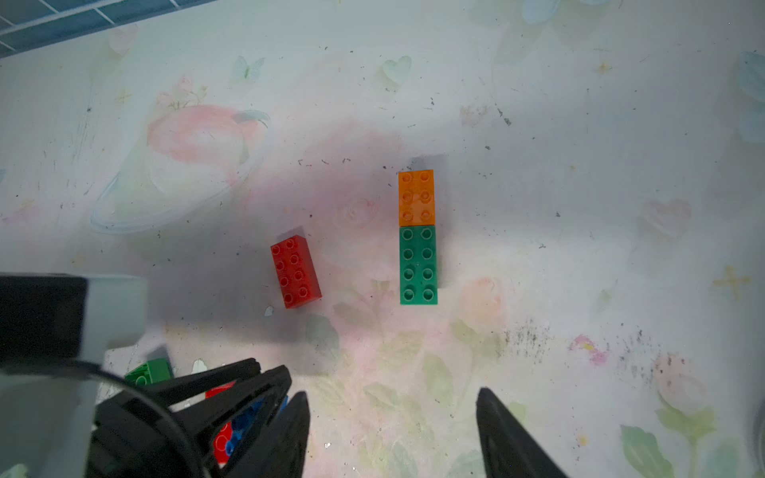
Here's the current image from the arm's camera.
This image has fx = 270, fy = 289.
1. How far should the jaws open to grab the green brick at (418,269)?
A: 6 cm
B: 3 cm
B
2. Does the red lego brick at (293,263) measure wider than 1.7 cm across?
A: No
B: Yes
B
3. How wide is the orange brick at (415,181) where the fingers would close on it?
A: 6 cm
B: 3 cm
B
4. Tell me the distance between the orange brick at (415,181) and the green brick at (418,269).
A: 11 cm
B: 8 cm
B
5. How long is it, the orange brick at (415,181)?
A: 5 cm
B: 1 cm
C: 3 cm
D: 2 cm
A
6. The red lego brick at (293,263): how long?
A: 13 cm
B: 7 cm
B
